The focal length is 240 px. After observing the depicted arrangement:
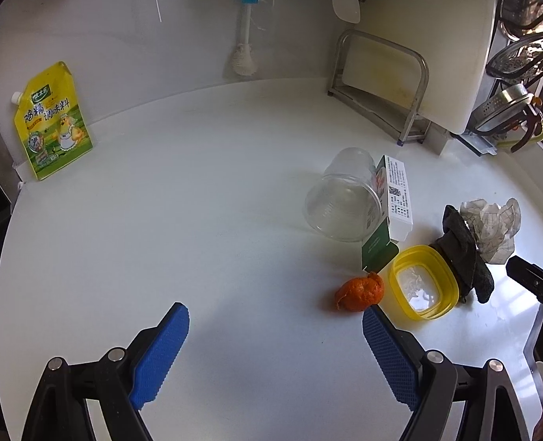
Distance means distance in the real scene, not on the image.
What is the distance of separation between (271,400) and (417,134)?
456mm

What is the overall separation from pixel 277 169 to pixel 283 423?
0.259 metres

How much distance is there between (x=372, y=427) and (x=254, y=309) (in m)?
0.134

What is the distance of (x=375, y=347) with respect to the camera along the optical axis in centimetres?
8.8

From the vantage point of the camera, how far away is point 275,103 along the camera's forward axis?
1.376 ft

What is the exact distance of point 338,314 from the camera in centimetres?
17.7

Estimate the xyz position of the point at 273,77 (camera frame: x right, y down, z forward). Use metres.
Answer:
(0.002, -0.283, 0.416)

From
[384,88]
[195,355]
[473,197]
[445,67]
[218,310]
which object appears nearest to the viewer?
[195,355]

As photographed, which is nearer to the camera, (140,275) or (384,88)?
(140,275)

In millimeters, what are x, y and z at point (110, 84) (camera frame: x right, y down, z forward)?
(-260, -229, 282)

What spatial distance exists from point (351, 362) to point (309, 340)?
0.037m

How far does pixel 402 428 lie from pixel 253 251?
202 millimetres

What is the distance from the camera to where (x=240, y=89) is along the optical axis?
0.401 meters

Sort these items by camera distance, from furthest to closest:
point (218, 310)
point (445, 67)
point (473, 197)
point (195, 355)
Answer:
point (473, 197)
point (445, 67)
point (218, 310)
point (195, 355)

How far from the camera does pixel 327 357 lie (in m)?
0.154

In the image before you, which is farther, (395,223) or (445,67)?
(445,67)

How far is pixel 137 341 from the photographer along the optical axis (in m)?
0.073

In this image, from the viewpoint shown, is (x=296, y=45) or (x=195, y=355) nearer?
(x=195, y=355)

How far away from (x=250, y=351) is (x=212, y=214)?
136mm

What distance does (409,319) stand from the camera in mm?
174

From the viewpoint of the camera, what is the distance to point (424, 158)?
350 mm

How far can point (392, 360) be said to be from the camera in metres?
0.072

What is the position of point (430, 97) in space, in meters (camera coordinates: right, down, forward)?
(0.241, -0.197, 0.277)
